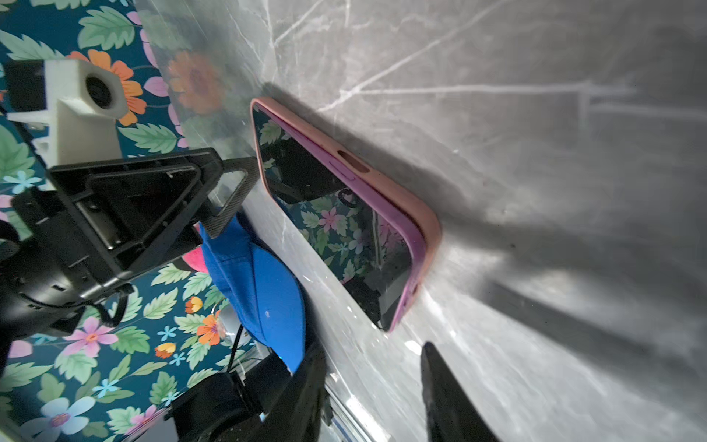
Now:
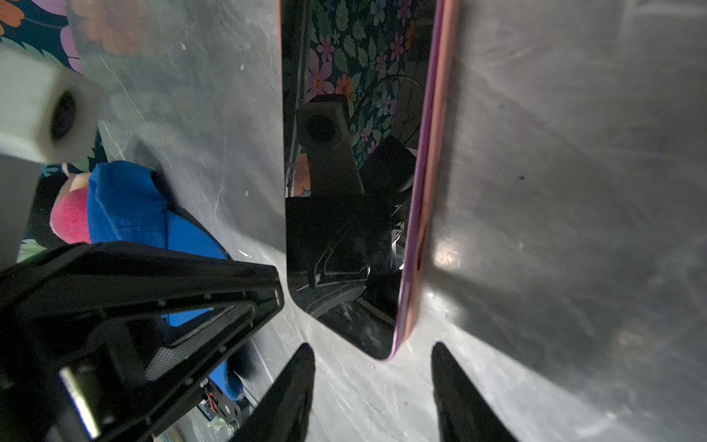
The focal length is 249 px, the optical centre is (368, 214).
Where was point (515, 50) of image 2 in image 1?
[483, 136]
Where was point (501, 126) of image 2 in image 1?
[484, 198]
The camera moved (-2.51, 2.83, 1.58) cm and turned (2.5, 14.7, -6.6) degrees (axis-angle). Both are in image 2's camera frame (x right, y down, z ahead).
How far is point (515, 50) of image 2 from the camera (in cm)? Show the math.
In image 1: (483, 136)
Lens distortion: small, but non-square pixels can throw off triangulation
Depth ≈ 7.2 cm
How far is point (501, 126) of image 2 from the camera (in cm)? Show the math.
In image 1: (484, 198)
Lens distortion: small
With the camera's turn undone = (484, 198) rotated by (-2.5, -14.7, 6.6) degrees = (414, 219)
Disparity in y = 219 − 126 = 93 px
Pixels from centre = 219 − 214 = 5 px
Depth = (focal length × move down − pixels from centre × move ahead) ÷ disparity = (249 × 2.83 − 5 × 1.58) ÷ 93 = (704.67 − 7.9) ÷ 93 = 696.77 ÷ 93 = 7.5 cm
